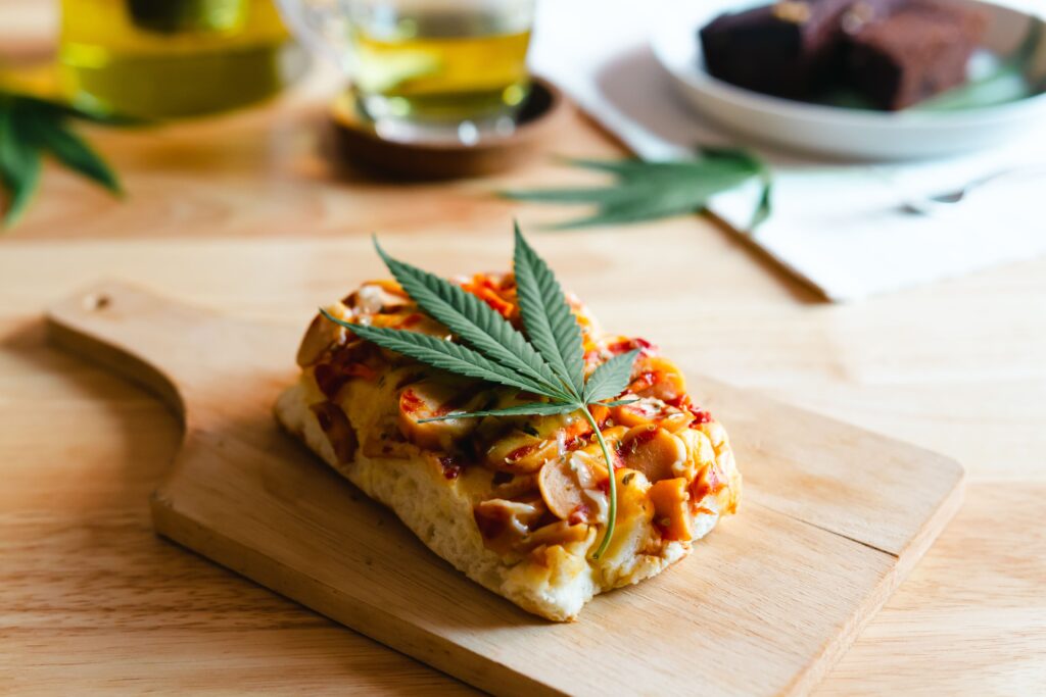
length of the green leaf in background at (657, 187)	0.109 meters.
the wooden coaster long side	0.090 meters.
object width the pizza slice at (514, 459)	0.081 meters.
